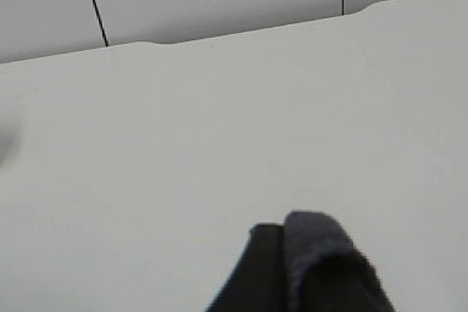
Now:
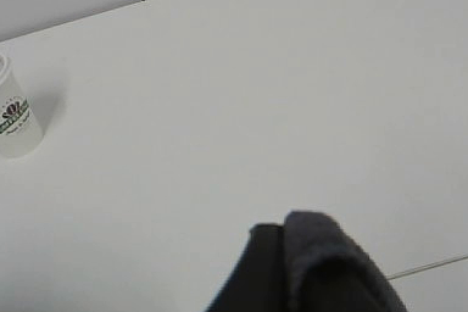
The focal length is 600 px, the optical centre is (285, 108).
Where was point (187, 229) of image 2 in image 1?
[152, 285]
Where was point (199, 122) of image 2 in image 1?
[165, 175]
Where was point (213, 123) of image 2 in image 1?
[181, 177]
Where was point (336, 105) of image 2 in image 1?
[305, 170]
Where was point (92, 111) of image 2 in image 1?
[49, 154]
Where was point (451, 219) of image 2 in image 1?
[418, 291]
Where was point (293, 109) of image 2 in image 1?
[262, 169]
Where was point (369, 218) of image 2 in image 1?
hidden
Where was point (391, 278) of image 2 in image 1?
out of view
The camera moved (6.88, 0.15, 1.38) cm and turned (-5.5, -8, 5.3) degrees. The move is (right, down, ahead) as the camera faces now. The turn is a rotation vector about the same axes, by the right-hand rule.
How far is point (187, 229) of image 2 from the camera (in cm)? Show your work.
Same point in image 1: (152, 285)
Lens distortion: small
With the camera's turn undone = (152, 285) rotated by (5.5, 8, -5.3) degrees = (253, 228)
Parallax in x = 253 - 187 = 66 px
Pixels from centre = 253 - 285 = -32 px
Depth = (focal length · move right - pixels from centre · move ahead) / parallax = (600 · 6.88 - (-32) · 1.38) / 66 = (4128 - (-44.16)) / 66 = 4172.16 / 66 = 63.2 cm
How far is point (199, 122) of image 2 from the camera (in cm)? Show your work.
Same point in image 1: (165, 175)
Lens distortion: small
With the camera's turn undone = (165, 175) rotated by (5.5, 8, -5.3) degrees = (255, 123)
Parallax in x = 255 - 199 = 56 px
Pixels from centre = 255 - 285 = -30 px
Depth = (focal length · move right - pixels from centre · move ahead) / parallax = (600 · 6.88 - (-30) · 1.38) / 56 = (4128 - (-41.4)) / 56 = 4169.4 / 56 = 74.5 cm
